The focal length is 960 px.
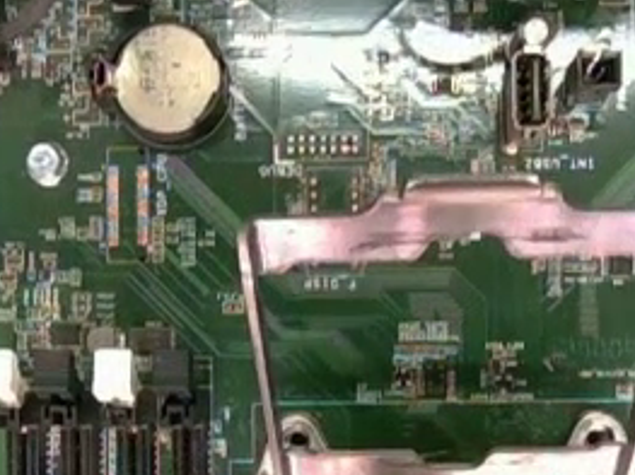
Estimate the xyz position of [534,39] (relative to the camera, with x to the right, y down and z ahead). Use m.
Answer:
(0.038, -0.034, 0.172)

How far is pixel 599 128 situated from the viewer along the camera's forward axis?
0.589ft

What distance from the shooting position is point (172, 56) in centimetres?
18.1

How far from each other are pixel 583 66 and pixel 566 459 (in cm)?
7.0

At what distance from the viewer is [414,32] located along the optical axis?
18.5cm

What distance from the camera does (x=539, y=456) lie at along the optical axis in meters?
0.17

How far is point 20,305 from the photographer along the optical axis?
0.18 m

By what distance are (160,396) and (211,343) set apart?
0.02m

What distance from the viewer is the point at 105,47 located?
0.19 meters

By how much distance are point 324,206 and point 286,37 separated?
0.03 m

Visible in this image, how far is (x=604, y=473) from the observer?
167 millimetres

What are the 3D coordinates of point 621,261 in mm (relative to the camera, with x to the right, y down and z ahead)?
(56, 4, 175)

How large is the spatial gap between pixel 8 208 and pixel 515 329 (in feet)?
0.32

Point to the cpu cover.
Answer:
(467, 227)

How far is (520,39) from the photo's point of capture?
0.17 metres
